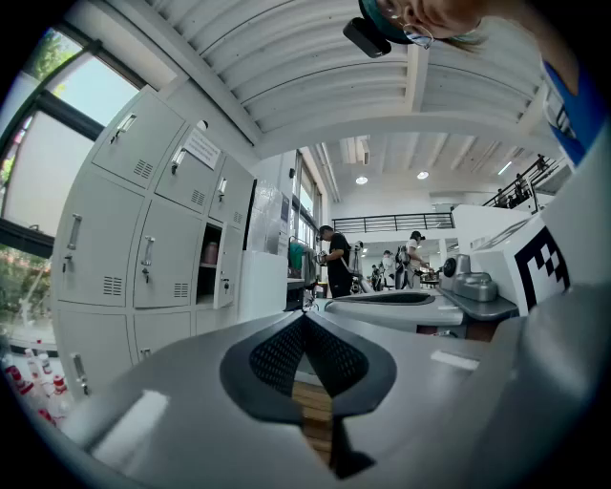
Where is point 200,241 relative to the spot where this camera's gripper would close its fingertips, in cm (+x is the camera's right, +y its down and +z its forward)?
(-53.6, -5.9, 51.6)

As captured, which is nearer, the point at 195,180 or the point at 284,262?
the point at 195,180

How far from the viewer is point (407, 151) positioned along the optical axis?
407.3 centimetres

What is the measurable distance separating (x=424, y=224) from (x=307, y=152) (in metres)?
5.665

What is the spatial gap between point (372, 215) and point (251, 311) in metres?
6.300

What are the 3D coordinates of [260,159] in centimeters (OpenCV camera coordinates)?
(-64.8, -116.9, 183.4)

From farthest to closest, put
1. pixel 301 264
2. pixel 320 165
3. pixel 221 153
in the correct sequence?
pixel 320 165, pixel 301 264, pixel 221 153

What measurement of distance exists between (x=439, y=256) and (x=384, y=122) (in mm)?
6403

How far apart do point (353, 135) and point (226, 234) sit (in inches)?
65.33

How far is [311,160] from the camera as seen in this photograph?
173.24 inches

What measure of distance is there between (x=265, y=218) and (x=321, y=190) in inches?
205.06

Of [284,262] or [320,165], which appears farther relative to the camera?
[320,165]

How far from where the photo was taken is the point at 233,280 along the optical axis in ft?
2.578

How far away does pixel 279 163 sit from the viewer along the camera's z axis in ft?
7.678

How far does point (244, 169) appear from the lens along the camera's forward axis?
3.095 feet

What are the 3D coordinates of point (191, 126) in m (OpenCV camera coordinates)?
(-0.597, -0.606, 0.508)

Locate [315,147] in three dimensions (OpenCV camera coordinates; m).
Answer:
(0.311, -3.054, 4.150)

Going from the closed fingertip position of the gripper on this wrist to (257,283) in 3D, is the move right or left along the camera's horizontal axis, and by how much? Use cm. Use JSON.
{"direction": "left", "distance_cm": 34.4}

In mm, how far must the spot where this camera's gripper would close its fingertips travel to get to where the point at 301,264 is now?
2433

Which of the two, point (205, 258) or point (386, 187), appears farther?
point (386, 187)

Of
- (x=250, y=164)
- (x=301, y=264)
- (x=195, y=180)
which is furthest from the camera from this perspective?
(x=301, y=264)

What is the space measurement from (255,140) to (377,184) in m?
5.951

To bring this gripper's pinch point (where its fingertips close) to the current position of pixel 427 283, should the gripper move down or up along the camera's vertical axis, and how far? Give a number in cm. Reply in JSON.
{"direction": "down", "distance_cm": 58.7}

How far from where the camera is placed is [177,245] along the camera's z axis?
20.14 inches

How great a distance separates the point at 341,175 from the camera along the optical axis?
224.92 inches

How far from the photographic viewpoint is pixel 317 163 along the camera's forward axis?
4.633m

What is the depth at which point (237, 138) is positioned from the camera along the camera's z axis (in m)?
1.401
